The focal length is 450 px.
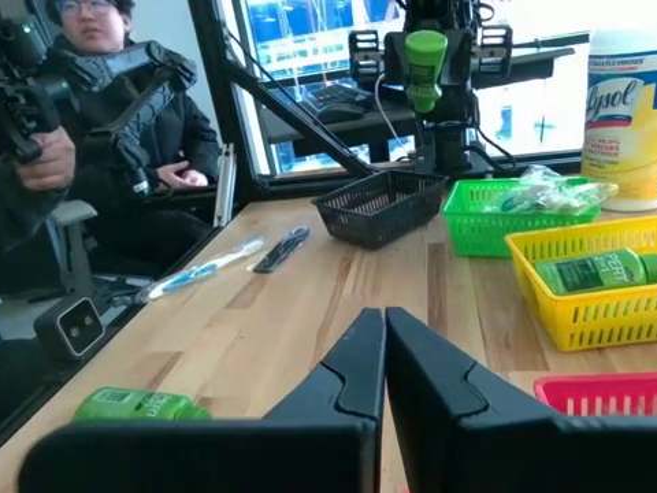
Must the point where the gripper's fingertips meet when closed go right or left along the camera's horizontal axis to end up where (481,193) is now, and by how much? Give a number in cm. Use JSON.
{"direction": "right", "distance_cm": 17.3}

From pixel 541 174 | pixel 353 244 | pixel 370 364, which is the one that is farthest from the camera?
pixel 353 244

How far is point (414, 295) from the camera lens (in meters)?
0.447

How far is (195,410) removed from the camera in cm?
31.8

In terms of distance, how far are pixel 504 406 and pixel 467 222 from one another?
16.82 inches

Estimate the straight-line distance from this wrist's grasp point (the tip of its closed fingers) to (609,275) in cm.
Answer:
30.7

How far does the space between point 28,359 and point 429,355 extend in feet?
2.591

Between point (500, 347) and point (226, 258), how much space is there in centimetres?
36.6

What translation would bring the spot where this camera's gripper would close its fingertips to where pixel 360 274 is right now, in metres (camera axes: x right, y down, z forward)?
(0.022, 0.013, 0.396)

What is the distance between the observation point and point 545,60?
3.705ft

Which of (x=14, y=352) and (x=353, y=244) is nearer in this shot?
(x=353, y=244)

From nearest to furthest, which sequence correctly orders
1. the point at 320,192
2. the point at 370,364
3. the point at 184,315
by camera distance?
the point at 370,364
the point at 184,315
the point at 320,192

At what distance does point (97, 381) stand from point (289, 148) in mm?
729

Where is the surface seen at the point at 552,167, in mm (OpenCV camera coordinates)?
(363, -128, 706)

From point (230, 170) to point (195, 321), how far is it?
37.0cm

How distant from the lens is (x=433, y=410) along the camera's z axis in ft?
0.219

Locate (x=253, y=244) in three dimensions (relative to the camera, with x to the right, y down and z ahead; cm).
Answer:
(-10.3, -0.3, 62.5)

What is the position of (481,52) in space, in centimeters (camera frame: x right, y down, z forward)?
(17.5, -22.1, 50.0)

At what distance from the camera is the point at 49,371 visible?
412 millimetres

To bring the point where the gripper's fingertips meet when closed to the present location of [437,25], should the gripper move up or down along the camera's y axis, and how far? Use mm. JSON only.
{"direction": "up", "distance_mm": 270}

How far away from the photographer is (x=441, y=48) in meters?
0.463

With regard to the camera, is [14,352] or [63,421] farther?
[14,352]

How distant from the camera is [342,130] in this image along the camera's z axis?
3.486 feet

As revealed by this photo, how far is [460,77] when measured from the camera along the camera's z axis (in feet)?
1.613

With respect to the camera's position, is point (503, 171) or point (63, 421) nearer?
point (63, 421)

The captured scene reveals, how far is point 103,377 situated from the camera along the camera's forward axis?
1.337ft

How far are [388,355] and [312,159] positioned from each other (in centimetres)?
94.2
